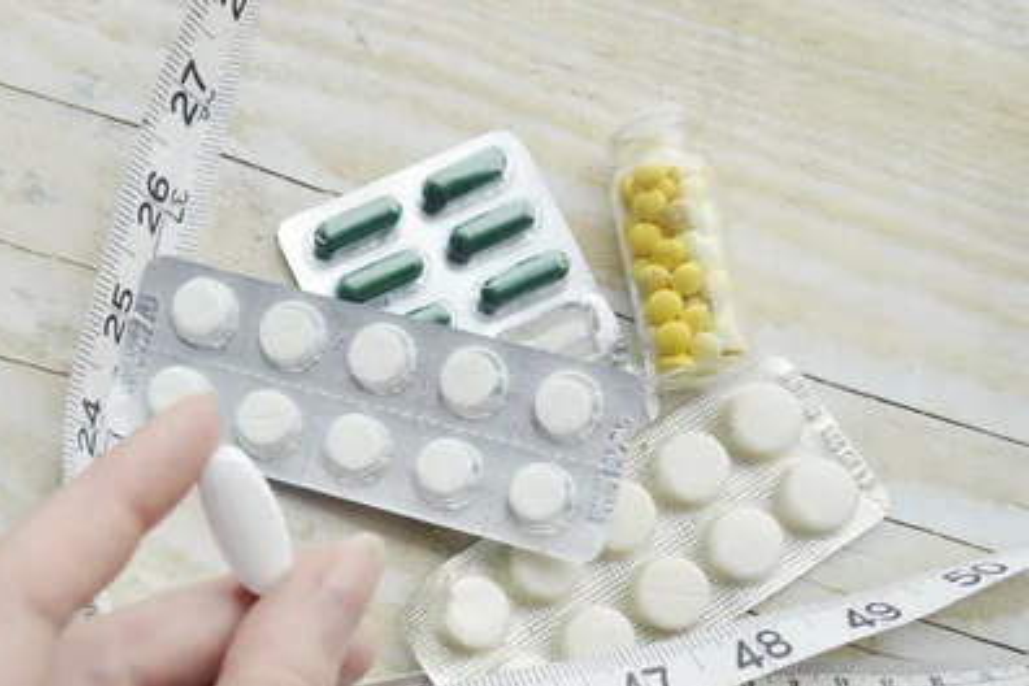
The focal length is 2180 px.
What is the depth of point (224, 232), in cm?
46.8
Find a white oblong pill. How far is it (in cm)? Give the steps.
Location: (245, 518)
Endpoints: (219, 448), (268, 588)
Size in pixels = √((268 - 219)² + (588 - 448)²) = 148 px
Physical size ≈ 2.5 cm
Depth = focal length × physical size / size in pixels = 2180 × 2.5 / 148 = 36.8 cm
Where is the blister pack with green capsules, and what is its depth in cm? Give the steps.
Location: (463, 253)
Endpoints: (287, 219), (648, 357)
Size in pixels = √((648 - 287)² + (357 - 219)²) = 386 px
Physical size ≈ 8.2 cm
Depth = focal length × physical size / size in pixels = 2180 × 8.2 / 386 = 46.3 cm
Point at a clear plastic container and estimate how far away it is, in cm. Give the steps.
Location: (674, 250)
Endpoints: (650, 113), (700, 385)
Size in pixels = √((700 - 650)² + (385 - 113)²) = 277 px
Physical size ≈ 5.8 cm
Depth = focal length × physical size / size in pixels = 2180 × 5.8 / 277 = 45.6 cm
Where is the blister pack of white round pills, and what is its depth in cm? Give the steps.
Location: (388, 409)
Endpoints: (128, 331), (622, 471)
Size in pixels = √((622 - 128)² + (471 - 331)²) = 513 px
Physical size ≈ 10.8 cm
Depth = focal length × physical size / size in pixels = 2180 × 10.8 / 513 = 45.9 cm
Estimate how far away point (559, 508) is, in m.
0.450
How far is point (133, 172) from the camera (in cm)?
46.3
